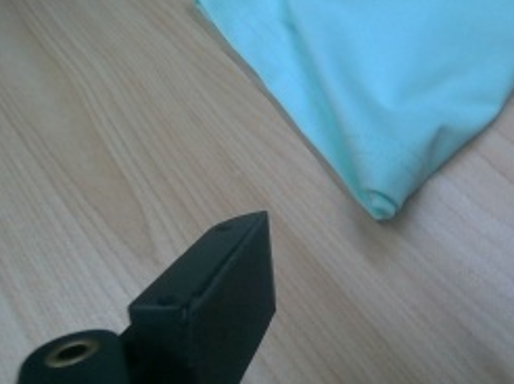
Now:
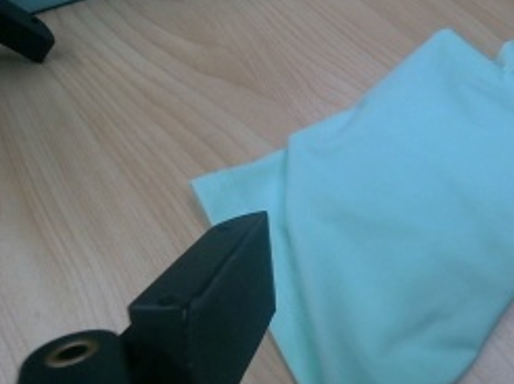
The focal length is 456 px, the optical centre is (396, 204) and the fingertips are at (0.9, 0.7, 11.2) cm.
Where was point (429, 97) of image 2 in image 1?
out of view
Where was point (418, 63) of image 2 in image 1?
out of view
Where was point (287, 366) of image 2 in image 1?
[300, 131]
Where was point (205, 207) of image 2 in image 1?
[204, 5]
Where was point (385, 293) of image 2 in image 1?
[396, 55]
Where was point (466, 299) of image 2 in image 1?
[484, 57]
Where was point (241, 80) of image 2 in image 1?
out of view
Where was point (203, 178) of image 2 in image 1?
out of view
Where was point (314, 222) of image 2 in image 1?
[317, 3]
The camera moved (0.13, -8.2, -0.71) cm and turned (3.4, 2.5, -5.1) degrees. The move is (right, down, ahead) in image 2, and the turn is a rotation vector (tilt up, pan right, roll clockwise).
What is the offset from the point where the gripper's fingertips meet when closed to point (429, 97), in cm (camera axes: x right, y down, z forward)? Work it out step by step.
In image 1: out of view, so can't triangulate
Depth ≈ 22.3 cm
Right of the camera = (x - centre x) * depth / focal length = (429 - 396) * 22.3 / 456 = 1.6 cm
Down from the camera = (y - centre y) * depth / focal length = (97 - 204) * 22.3 / 456 = -5.2 cm
From the fingertips = (right, down, depth) - fingertips = (1.6, -5.2, 22.3) - (0.9, 0.7, 11.2) = (0.7, -5.9, 11.1) cm
Between the fingers? no
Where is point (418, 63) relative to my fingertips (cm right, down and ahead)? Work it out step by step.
In image 1: out of view, so can't triangulate
Depth ≈ 23.4 cm
Right of the camera = (x - centre x) * depth / focal length = (418 - 396) * 23.4 / 456 = 1.1 cm
Down from the camera = (y - centre y) * depth / focal length = (63 - 204) * 23.4 / 456 = -7.2 cm
From the fingertips = (right, down, depth) - fingertips = (1.1, -7.2, 23.4) - (0.9, 0.7, 11.2) = (0.2, -7.9, 12.2) cm
Between the fingers? no
